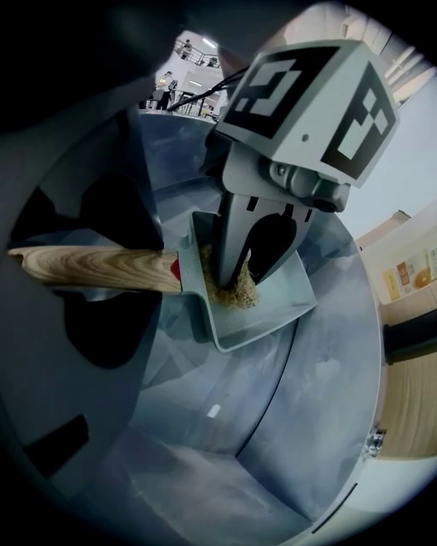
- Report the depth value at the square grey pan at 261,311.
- 0.182 m
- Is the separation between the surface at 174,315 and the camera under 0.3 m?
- Yes
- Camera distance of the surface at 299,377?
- 0.127 m
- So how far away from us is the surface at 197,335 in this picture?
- 0.134 m
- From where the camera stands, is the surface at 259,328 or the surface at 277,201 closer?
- The surface at 277,201
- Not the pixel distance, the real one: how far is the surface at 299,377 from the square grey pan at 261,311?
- 0.106 m
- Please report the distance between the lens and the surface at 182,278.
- 0.111 m
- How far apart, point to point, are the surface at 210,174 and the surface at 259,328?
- 0.168 m
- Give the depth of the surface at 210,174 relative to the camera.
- 0.087 m
